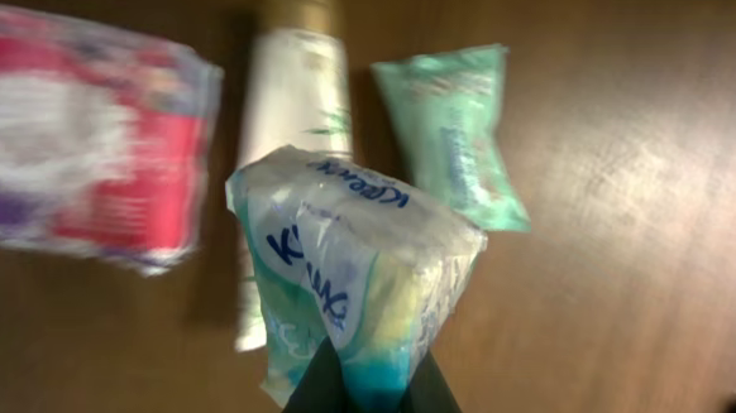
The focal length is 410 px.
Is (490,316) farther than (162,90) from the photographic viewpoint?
Yes

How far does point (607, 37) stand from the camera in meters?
0.304

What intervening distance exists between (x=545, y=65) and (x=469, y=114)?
0.323 ft

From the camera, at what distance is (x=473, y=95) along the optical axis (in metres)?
0.251

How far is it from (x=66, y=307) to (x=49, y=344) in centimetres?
2.7

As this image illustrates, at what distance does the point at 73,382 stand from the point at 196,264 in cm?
11.6

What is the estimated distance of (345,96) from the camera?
28.5cm

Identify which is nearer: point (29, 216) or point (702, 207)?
point (29, 216)

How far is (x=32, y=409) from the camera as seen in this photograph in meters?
0.275

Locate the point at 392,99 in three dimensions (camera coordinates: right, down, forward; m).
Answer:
(0.016, -0.069, 0.264)

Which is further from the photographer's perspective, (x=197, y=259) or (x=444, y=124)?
(x=197, y=259)

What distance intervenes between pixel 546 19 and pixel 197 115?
25.1cm

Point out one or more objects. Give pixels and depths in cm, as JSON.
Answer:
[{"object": "gold cap", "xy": [302, 9], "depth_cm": 25.5}, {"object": "pink-and-white wrapped pack", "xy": [80, 135], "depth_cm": 21.1}, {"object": "green wipes sachet", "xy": [452, 129], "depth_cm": 24.7}]

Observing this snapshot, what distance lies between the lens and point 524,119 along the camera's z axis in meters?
0.300

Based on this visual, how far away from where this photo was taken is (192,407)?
285mm

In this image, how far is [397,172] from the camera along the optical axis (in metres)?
0.292

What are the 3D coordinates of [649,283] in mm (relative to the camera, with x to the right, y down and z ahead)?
(218, 60, 316)

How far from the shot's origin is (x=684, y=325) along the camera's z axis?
1.052 ft
